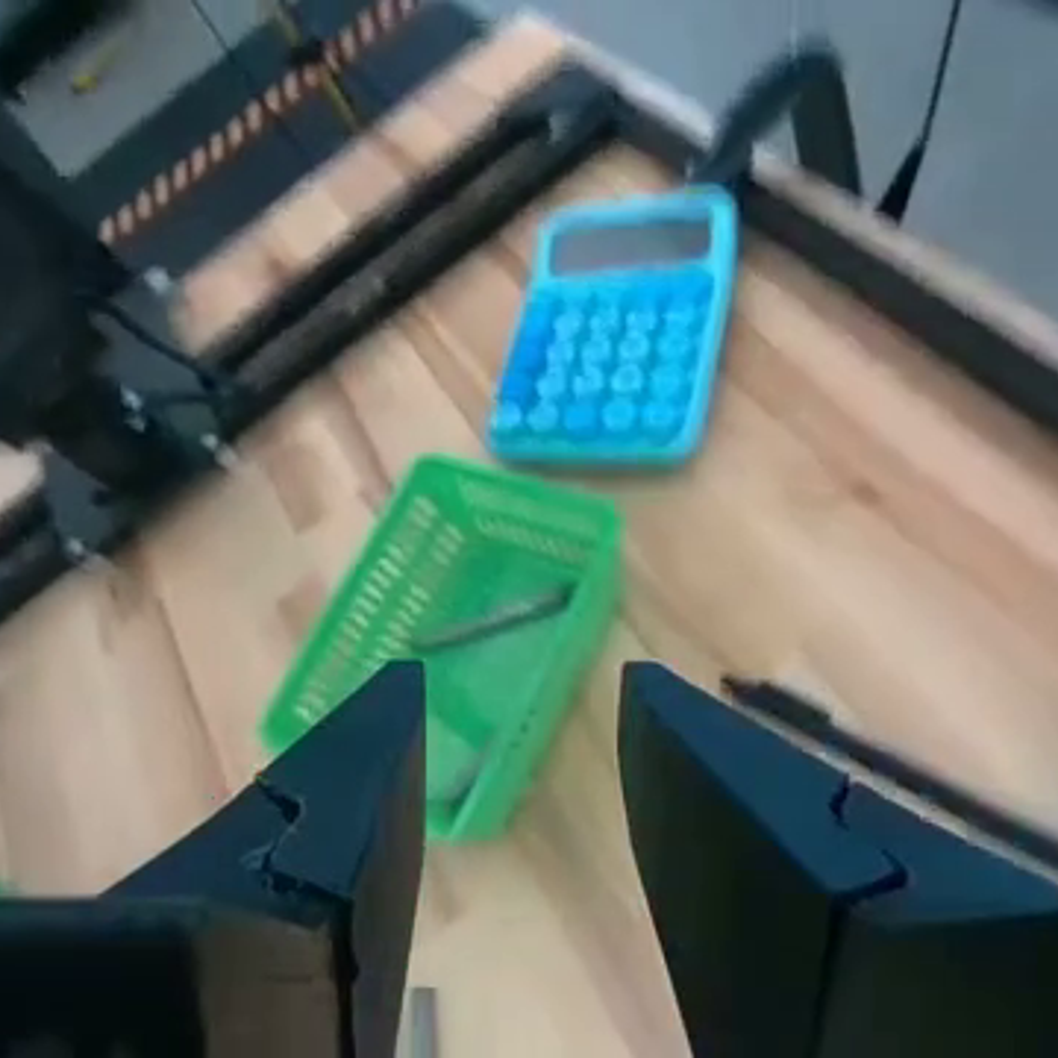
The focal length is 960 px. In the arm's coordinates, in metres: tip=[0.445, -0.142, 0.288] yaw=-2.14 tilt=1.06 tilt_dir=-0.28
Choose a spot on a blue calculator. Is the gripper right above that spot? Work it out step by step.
Blue calculator: at (609, 377)
Spot straight below the gripper: (852, 1044)
Offset right in the image: about -0.040 m
Offset up in the image: about 0.285 m
Image right, in the arm's axes = (cos(yaw), sin(yaw)) = (cos(-2.14), sin(-2.14)) = (-0.539, -0.842)
Image up, in the arm's axes = (-sin(yaw), cos(yaw)) = (0.842, -0.539)
Move = offset right * image right + offset up * image up = -0.040 * (-0.539, -0.842) + 0.285 * (0.842, -0.539) = (0.262, -0.120) m
Target = tip + move = (0.445, -0.142) + (0.262, -0.120) = (0.707, -0.262) m
Distance to move = sqrt(0.262^2 + (-0.120)^2) = 0.288 m
Lined up (within 0.02 m)? 0.288 >= 0.02, so no
